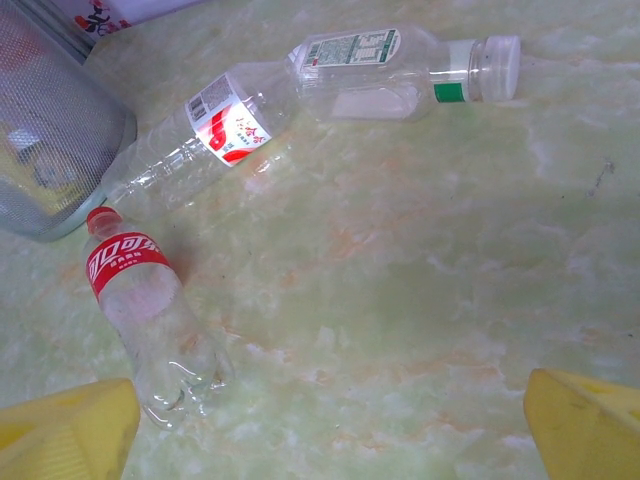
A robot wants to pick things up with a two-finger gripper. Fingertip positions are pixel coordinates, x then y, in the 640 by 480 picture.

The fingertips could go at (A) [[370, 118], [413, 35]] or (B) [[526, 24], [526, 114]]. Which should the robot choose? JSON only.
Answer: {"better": "A", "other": "slips"}

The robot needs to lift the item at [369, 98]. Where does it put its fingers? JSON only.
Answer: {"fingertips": [[393, 123], [441, 29]]}

